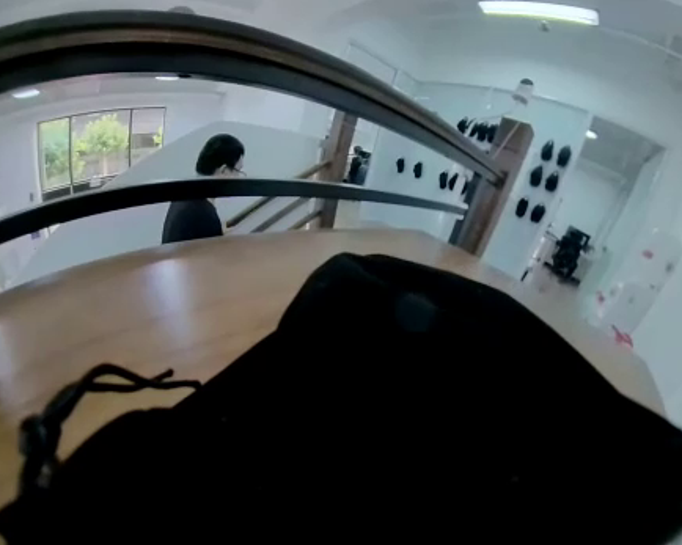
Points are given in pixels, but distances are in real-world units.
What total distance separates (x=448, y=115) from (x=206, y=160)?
326.9 cm

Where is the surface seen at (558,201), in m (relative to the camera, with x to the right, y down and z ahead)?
(2.575, -1.025, 2.171)

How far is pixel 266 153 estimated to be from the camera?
1.79 meters

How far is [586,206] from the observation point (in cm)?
252.7

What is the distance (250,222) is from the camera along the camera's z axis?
6.024 ft

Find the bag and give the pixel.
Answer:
[390, 438]

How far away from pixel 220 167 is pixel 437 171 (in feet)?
9.12

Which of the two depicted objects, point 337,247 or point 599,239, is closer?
point 337,247

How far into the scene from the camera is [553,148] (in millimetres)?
2027

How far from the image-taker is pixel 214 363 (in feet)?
0.47

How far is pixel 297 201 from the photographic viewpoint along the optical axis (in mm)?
1992

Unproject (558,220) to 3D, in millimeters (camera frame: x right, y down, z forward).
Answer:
(3465, -1048, 2921)

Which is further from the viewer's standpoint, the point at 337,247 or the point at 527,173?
the point at 527,173

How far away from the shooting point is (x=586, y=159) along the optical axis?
2377 millimetres

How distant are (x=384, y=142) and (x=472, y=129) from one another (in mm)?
1291

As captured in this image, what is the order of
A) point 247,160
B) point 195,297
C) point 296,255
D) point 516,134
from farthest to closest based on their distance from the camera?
point 247,160 > point 516,134 > point 296,255 > point 195,297

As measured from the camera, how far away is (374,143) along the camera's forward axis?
3582 millimetres

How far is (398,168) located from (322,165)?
181.8cm
